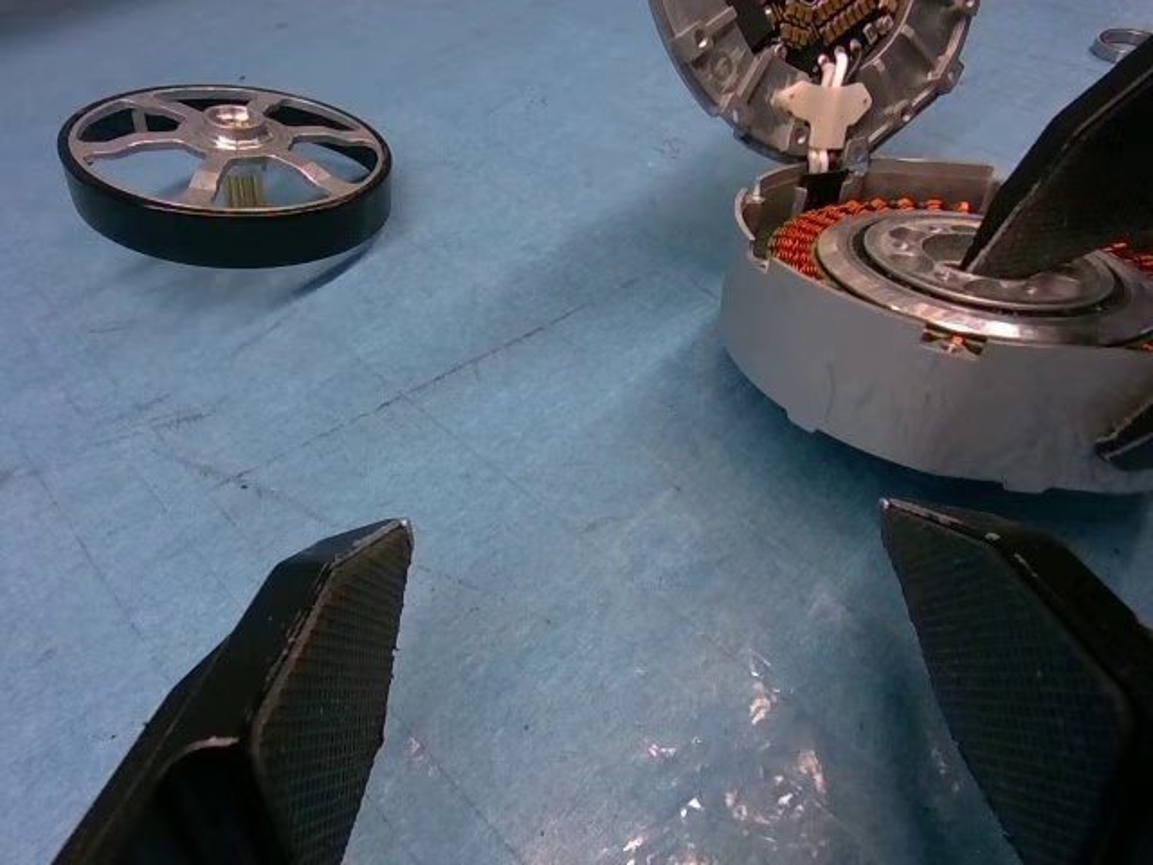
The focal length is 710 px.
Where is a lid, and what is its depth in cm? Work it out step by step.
Pixel: (750, 58)
Endpoints: (685, 81), (955, 81)
Size in pixels = 955 - 685 = 270 px
Actual size ≈ 5.8 cm
Depth = focal length × actual size / size in pixels = 710 × 5.8 / 270 = 15.3 cm
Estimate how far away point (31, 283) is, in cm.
20.8
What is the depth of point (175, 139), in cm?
19.5
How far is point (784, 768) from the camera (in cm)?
11.3
